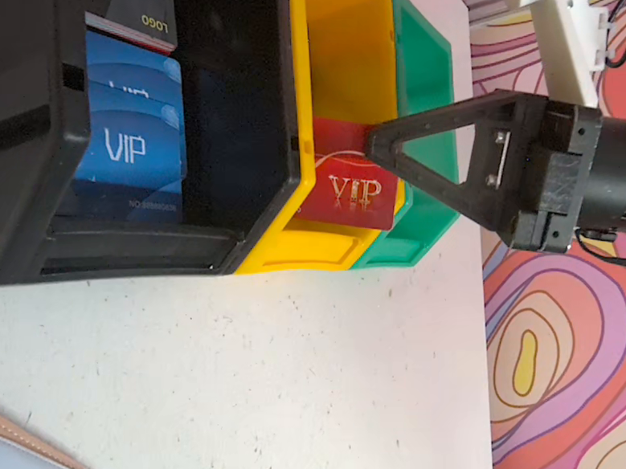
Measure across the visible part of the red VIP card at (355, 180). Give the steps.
Physical span ≈ 5.6 cm
Edge pixels: (346, 226), (366, 126)
Span in the image = √((366 - 346)² + (226 - 126)²) = 102 px
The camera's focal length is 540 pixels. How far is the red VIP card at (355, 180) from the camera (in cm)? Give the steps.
Depth = focal length · physical span / span in the image = 540 · 5.6 / 102 = 29.6 cm
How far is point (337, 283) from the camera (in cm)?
43.8
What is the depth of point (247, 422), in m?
0.337
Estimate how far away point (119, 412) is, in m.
0.258
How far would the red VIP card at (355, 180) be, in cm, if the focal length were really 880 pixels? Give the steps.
Depth = focal length · physical span / span in the image = 880 · 5.6 / 102 = 48.3 cm
